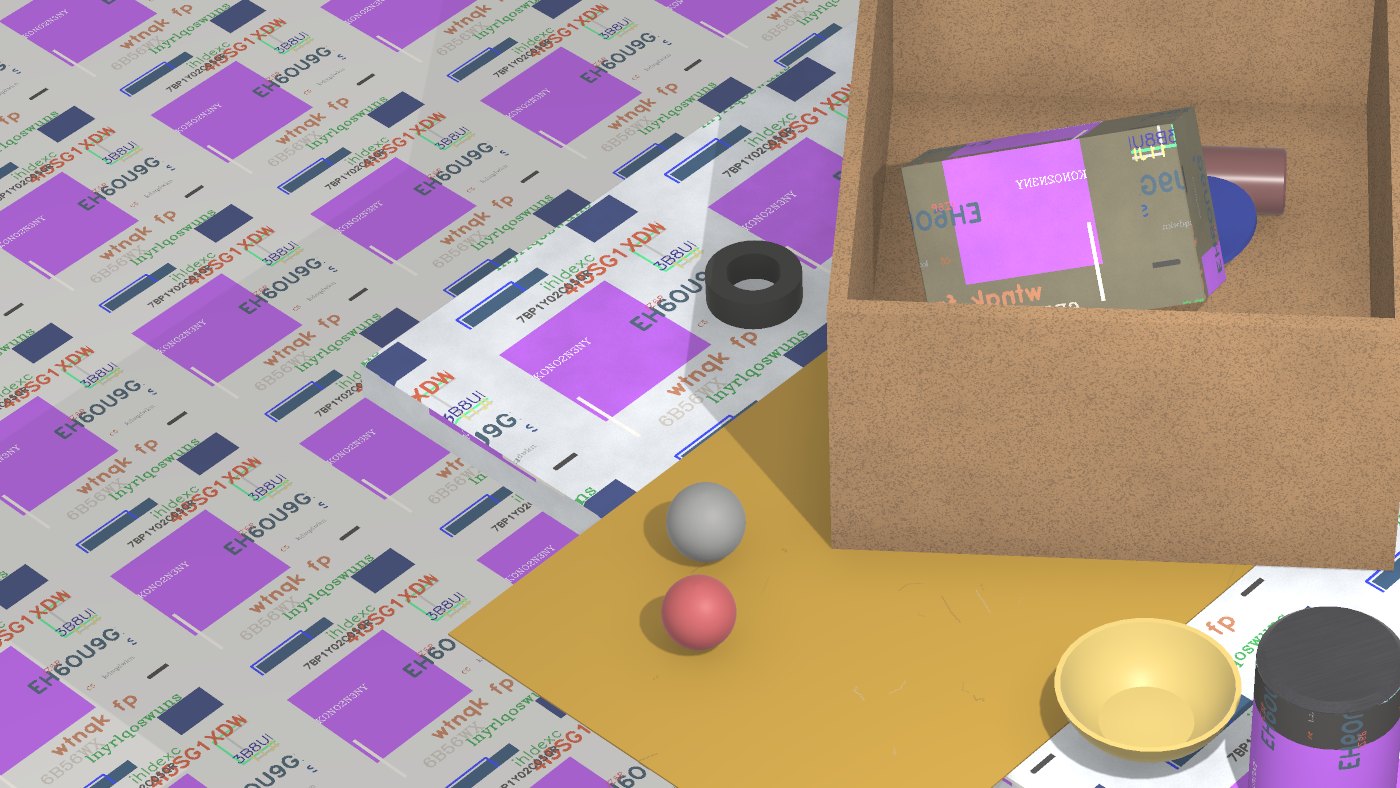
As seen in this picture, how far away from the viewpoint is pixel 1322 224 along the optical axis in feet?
9.10

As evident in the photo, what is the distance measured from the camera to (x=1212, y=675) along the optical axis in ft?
8.16

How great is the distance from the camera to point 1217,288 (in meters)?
2.74

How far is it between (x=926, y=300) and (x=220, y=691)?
903 mm

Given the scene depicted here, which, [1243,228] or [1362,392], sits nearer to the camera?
[1362,392]

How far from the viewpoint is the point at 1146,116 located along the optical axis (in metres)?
2.63

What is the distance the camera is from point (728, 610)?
2521 millimetres

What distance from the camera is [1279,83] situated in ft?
9.34

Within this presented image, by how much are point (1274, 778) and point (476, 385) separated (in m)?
0.55

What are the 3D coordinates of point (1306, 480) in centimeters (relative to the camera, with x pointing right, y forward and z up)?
(31.8, 252.9, -4.5)

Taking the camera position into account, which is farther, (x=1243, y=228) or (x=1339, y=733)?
(x=1243, y=228)

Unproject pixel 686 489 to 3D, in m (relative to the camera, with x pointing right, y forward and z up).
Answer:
(-0.007, 2.575, -0.051)

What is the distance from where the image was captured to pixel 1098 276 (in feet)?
8.54

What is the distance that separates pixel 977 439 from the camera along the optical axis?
253.0 cm

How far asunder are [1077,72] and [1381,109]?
24.0 cm

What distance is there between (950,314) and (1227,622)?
9.09 inches
